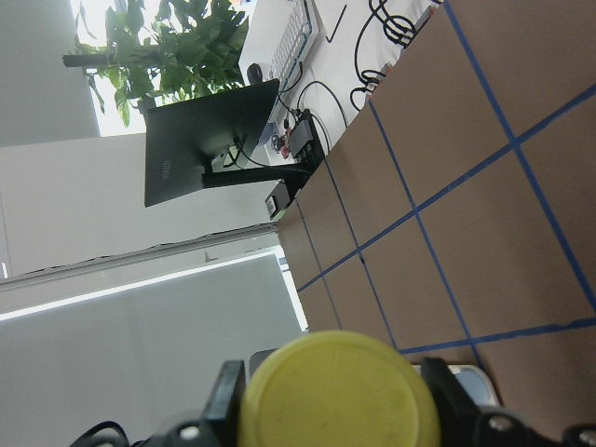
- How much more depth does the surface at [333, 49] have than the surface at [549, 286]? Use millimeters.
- about 496 mm
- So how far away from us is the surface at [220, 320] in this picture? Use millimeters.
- about 2558 mm
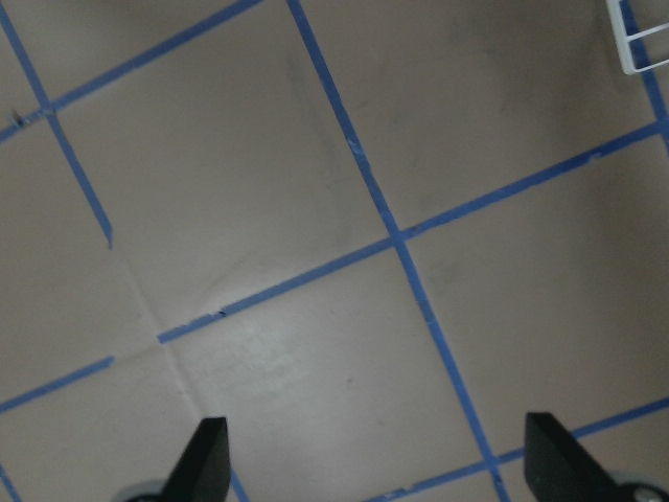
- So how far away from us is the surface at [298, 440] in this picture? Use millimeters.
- about 483 mm
